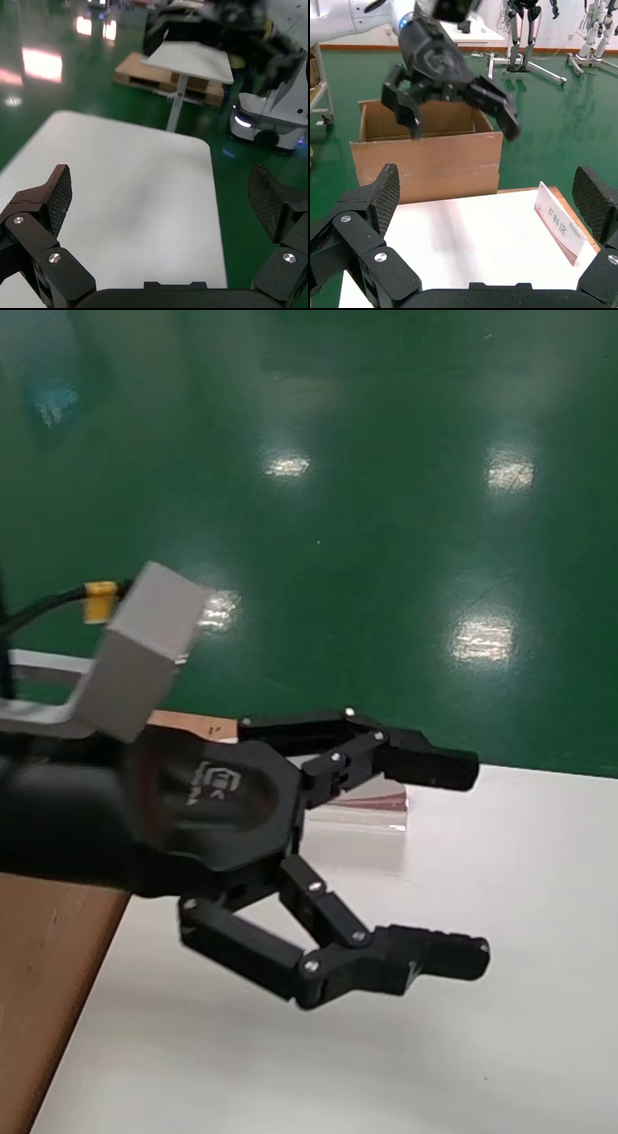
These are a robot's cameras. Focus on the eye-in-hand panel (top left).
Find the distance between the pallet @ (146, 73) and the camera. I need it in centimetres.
259.2 cm
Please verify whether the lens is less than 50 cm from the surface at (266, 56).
Yes
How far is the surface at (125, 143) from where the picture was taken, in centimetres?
87.9 cm
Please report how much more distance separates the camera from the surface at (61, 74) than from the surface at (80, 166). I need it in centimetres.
181.8 cm
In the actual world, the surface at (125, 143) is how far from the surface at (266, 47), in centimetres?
64.9 cm
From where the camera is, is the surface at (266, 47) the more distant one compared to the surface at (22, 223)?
Yes
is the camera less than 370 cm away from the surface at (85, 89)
Yes
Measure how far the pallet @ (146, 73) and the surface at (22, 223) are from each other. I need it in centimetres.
260.7 cm
